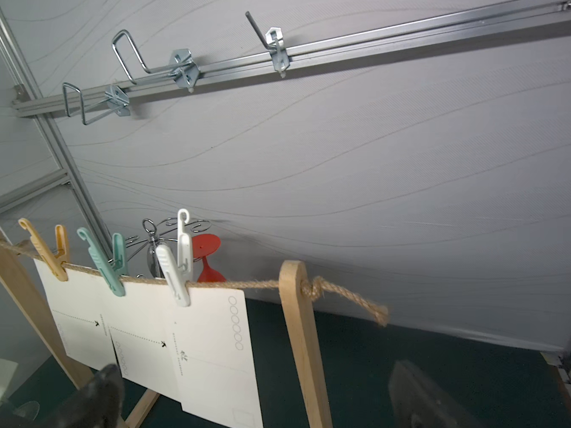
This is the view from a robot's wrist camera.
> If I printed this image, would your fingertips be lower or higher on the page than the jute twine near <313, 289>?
lower
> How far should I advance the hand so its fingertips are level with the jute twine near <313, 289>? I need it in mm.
roughly 94 millimetres
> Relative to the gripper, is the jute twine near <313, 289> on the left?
nope
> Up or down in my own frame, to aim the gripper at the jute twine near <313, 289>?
down
